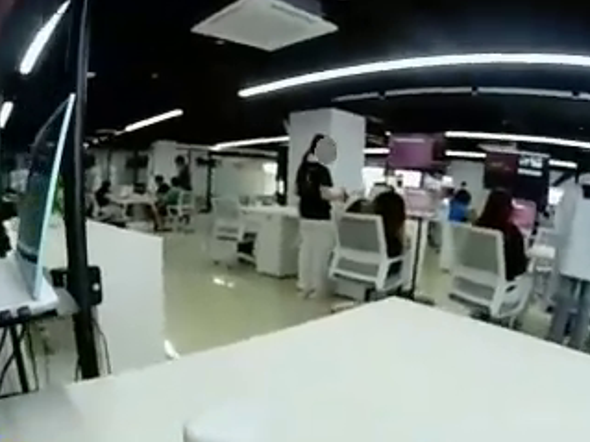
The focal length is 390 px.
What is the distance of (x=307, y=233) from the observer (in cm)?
358.4

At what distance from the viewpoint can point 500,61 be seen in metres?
3.485

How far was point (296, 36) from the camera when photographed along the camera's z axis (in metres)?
3.284

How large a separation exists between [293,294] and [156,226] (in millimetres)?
2483

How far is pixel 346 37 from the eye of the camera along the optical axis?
12.369ft

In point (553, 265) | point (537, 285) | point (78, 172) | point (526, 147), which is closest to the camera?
point (78, 172)

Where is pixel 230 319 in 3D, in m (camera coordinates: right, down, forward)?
(-0.499, 0.763, 2.954)

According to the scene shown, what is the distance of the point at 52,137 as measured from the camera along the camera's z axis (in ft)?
1.390

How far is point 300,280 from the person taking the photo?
3688mm

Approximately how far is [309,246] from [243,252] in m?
1.379

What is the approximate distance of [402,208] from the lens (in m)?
2.724

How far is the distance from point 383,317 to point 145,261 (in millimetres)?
1439

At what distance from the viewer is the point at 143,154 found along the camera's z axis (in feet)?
17.019

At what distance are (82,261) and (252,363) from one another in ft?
1.044

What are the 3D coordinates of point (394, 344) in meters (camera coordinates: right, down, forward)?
(0.200, 0.231, 0.715)

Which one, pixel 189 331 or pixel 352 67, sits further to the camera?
pixel 352 67

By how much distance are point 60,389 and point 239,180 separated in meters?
5.264

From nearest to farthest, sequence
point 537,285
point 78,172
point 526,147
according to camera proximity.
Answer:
point 78,172 < point 537,285 < point 526,147

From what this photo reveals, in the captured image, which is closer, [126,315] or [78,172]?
[78,172]

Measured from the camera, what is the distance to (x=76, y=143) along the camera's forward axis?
51.8 cm

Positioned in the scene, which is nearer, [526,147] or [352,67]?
[352,67]

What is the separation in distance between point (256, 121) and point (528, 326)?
4.646 meters

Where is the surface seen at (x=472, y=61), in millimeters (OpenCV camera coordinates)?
(1947, -1750, 3664)
